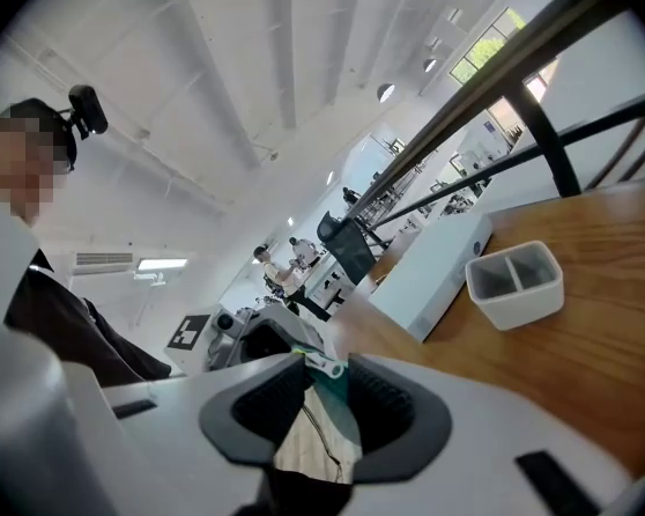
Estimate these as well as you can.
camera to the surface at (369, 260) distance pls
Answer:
From the lens, the surface at (369, 260) is about 1.29 m away.
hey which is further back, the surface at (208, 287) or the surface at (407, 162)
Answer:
Of the surface at (208, 287) and the surface at (407, 162), the one sitting further away is the surface at (208, 287).
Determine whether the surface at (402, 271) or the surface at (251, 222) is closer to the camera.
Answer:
Between the surface at (402, 271) and the surface at (251, 222), the one more in the foreground is the surface at (402, 271).
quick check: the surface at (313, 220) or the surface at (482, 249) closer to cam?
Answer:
In this photo, of the surface at (313, 220) and the surface at (482, 249), the one closer to the camera is the surface at (482, 249).
